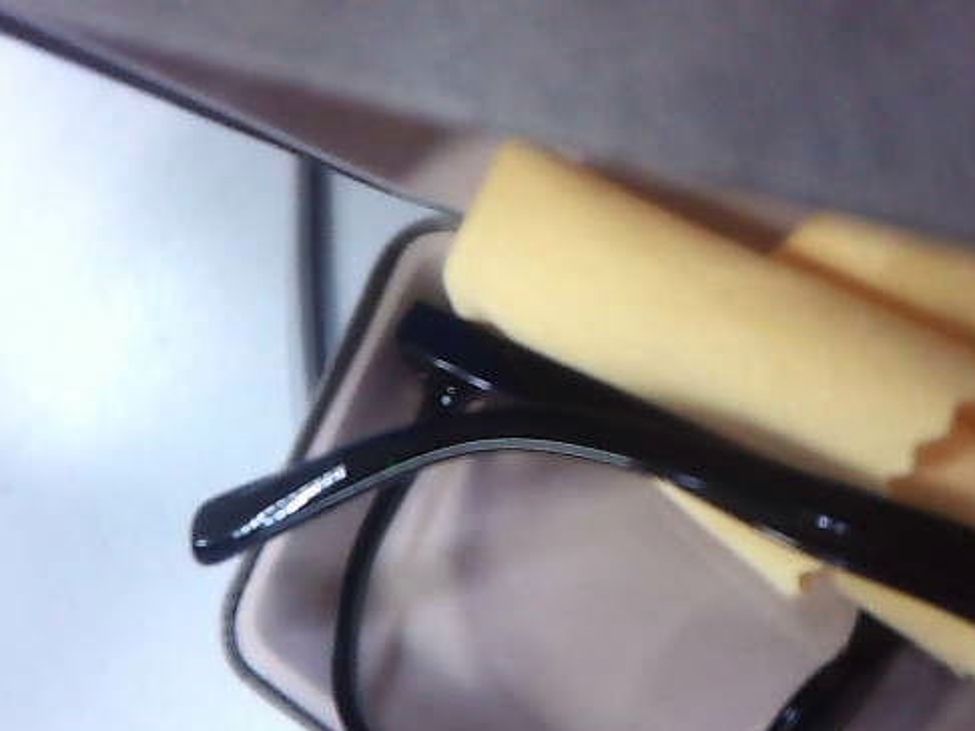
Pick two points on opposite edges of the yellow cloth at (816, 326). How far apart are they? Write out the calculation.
True size ≈ 2.1 cm
Endpoints: (773, 452), (854, 220)
Apparent size = √((854 − 773)² + (452 − 220)²) = 246 px
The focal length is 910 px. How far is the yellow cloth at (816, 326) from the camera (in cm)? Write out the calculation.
Depth = focal length × true size / apparent size = 910 × 2.1 / 246 = 7.8 cm
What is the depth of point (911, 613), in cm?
7.6
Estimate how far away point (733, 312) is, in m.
0.08
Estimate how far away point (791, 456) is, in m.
0.08
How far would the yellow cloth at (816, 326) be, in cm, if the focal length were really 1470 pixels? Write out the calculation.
Depth = focal length × true size / apparent size = 1470 × 2.1 / 246 = 12.5 cm
